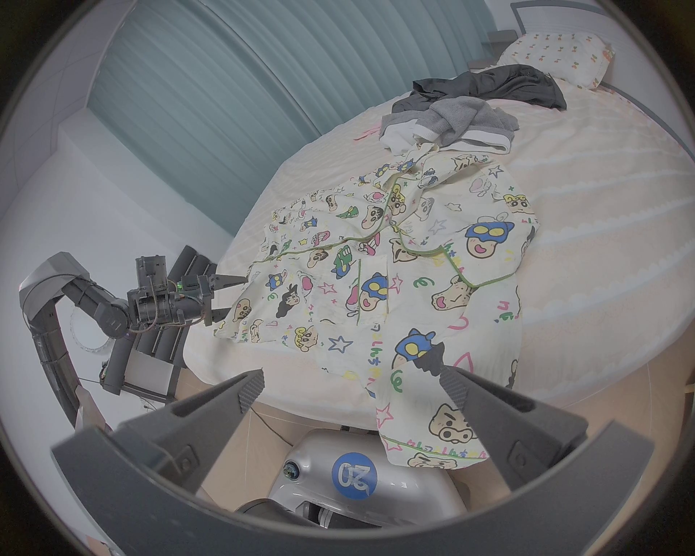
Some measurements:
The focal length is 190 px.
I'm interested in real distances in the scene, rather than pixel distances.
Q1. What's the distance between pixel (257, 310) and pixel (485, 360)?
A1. 37.2 cm.

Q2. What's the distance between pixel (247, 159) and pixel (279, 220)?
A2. 150.4 cm.

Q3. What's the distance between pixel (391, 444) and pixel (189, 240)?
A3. 249.4 cm.

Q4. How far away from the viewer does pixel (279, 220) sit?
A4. 56.0 cm.

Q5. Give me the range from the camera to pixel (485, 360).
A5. 12.5 cm.

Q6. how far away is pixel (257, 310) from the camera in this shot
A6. 35.2 cm.

